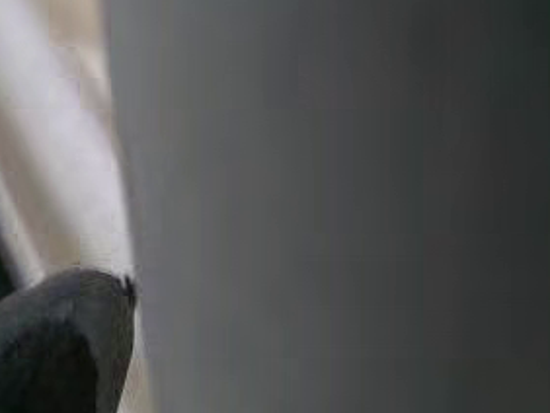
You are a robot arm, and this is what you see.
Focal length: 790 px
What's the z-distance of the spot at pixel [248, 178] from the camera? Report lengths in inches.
2.0 in
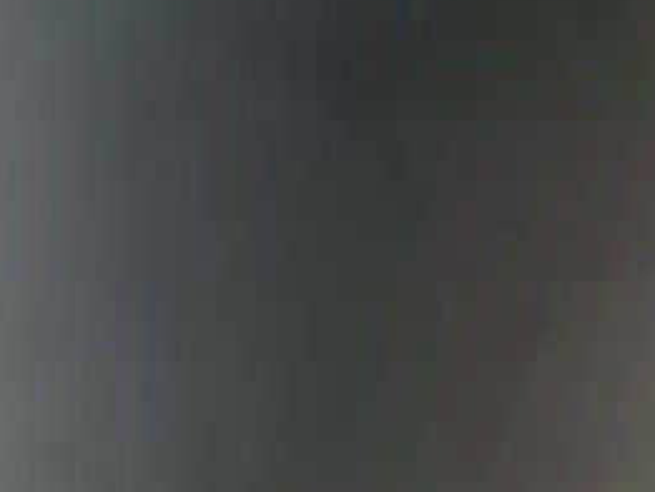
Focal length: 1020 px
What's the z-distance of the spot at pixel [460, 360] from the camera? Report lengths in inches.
2.0 in
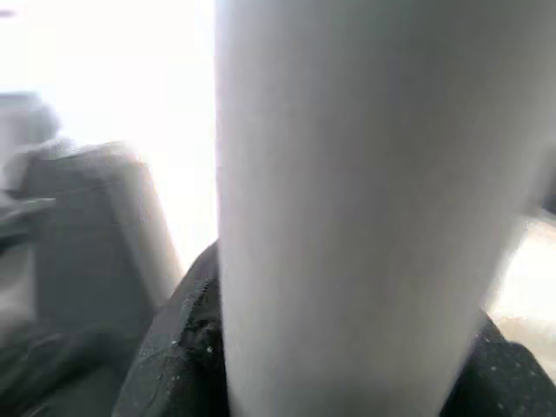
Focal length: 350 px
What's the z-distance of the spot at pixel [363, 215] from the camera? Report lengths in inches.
1.9 in
